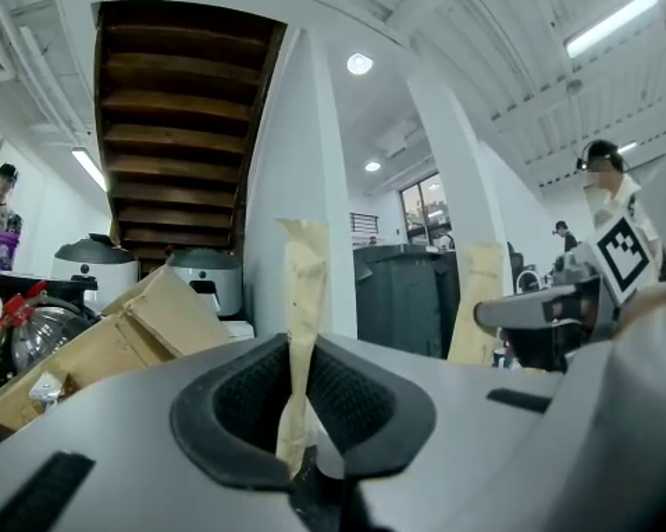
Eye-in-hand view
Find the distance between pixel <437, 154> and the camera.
Approx. 46.5 inches
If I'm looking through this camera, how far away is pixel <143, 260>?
Approx. 67.3 inches
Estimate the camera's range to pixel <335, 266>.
Approx. 27.0 inches
